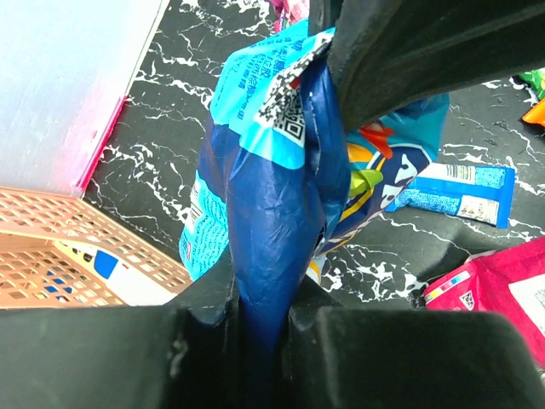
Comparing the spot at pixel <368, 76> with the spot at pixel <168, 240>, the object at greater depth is the spot at pixel <168, 240>.
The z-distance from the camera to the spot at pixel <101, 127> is 49.2 centimetres.
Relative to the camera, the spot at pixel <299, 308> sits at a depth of 7.5 centimetres.
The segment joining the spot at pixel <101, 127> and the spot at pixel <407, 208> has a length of 43.7 centimetres.
